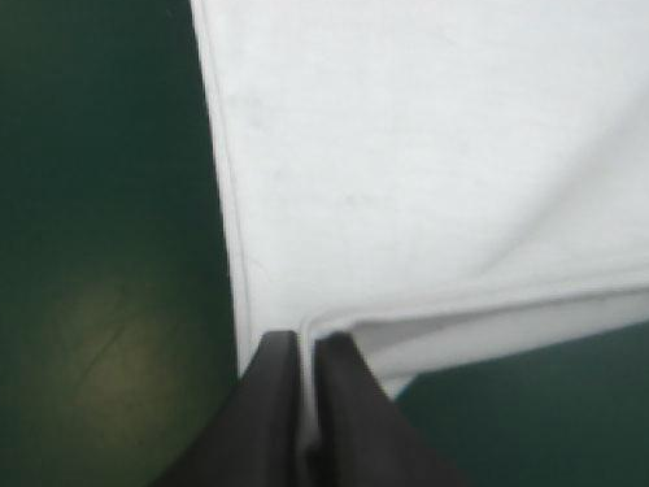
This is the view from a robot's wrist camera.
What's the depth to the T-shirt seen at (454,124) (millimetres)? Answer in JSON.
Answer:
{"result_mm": 204}
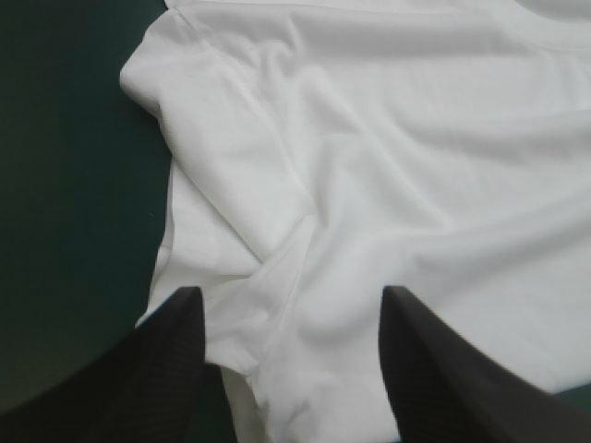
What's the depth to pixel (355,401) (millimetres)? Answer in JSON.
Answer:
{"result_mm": 222}
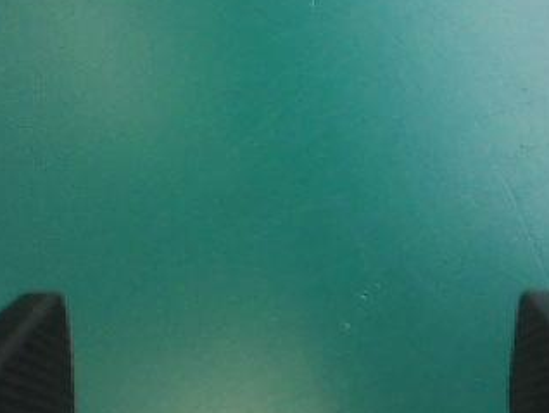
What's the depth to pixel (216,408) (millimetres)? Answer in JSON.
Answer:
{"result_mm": 372}
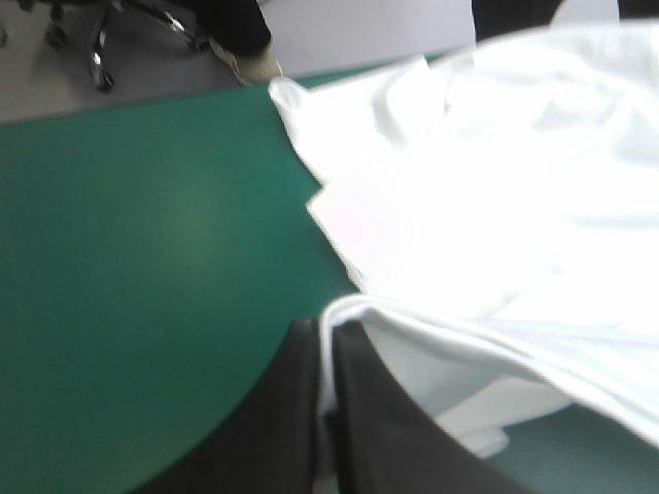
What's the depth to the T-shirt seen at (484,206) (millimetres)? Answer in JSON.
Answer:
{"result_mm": 321}
